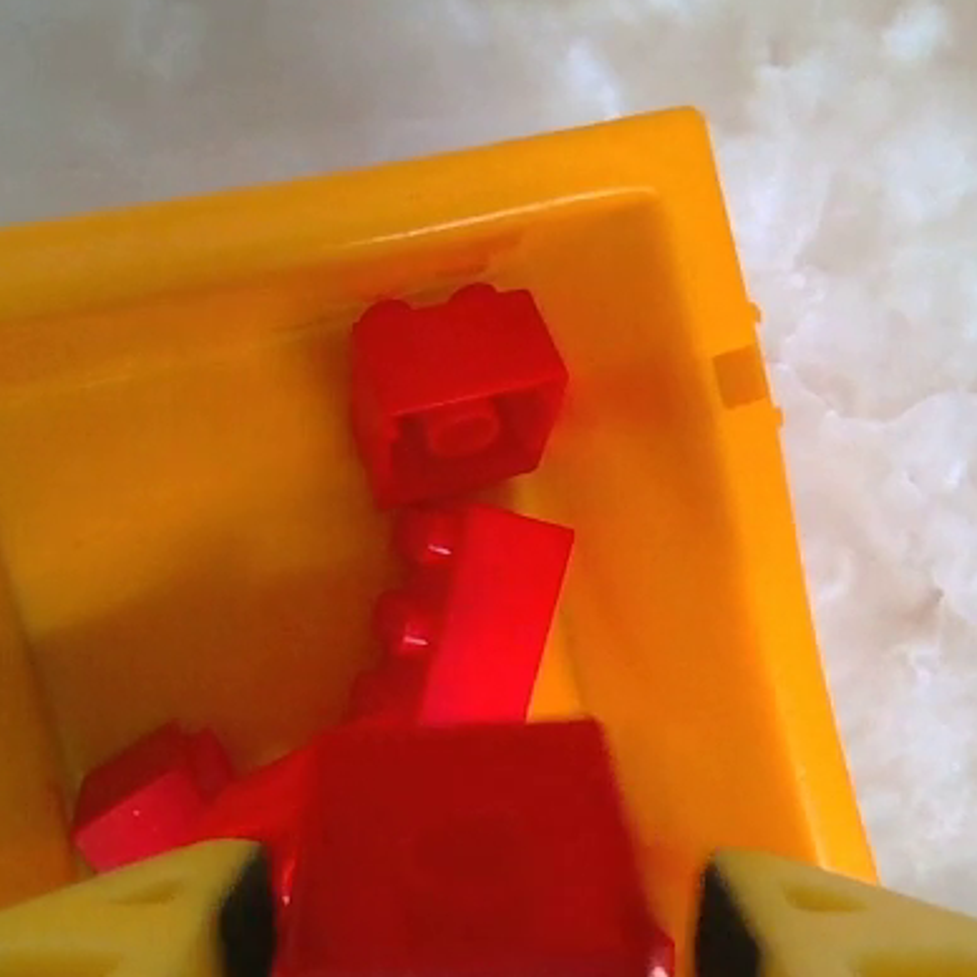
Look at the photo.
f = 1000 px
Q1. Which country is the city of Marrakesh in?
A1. Marrakesh is in Morocco.

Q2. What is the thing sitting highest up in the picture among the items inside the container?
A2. It is a red toy building brick lying on its side.

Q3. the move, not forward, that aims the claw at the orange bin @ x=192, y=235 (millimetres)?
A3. 33 mm left, 53 mm up

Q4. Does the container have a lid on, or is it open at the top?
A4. Open at the top

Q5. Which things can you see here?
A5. Red toy bricks, an orange bin, yellow gripper fingers with black pads, a pale mottled surface

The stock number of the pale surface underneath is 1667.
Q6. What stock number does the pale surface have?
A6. The pale surface has stock number 1667.

